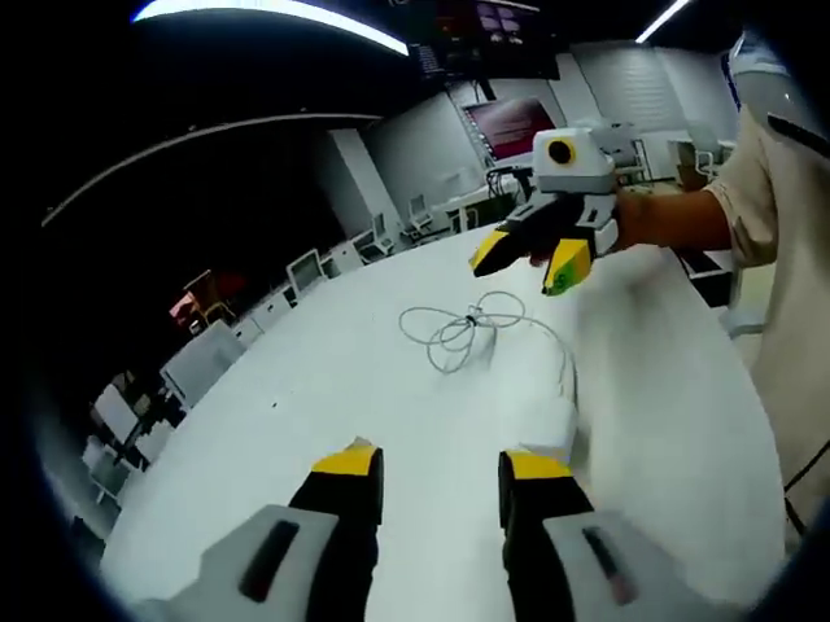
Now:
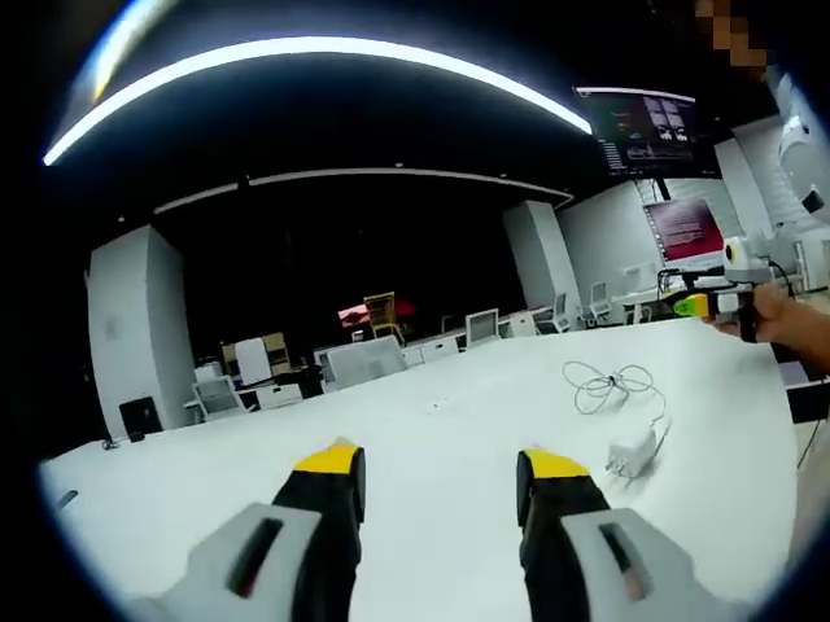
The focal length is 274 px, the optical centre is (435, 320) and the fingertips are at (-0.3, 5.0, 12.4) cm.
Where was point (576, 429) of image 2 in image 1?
[442, 396]
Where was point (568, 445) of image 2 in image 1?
[443, 420]
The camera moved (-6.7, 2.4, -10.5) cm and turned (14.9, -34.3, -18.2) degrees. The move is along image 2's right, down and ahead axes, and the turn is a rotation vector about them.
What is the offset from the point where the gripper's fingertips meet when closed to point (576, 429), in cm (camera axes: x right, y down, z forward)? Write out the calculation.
Match in image 1: (442, 396)
Lens distortion: too large to triangulate
Depth by eye ≈ 29.5 cm
Right of the camera ≈ 17.9 cm
Down from the camera ≈ 13.9 cm
Offset = (right, down, depth) - fingertips = (17.9, 13.9, 29.5) - (-0.3, 5.0, 12.4) = (18.2, 8.9, 17.1) cm
Would closing now pinch that exact spot? no
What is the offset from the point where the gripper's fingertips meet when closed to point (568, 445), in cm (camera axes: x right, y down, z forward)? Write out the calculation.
Match in image 1: (443, 420)
Lens distortion: too large to triangulate
Depth by eye ≈ 26.7 cm
Right of the camera ≈ 15.4 cm
Down from the camera ≈ 14.5 cm
Offset = (right, down, depth) - fingertips = (15.4, 14.5, 26.7) - (-0.3, 5.0, 12.4) = (15.7, 9.5, 14.3) cm
Would closing now pinch that exact spot? no
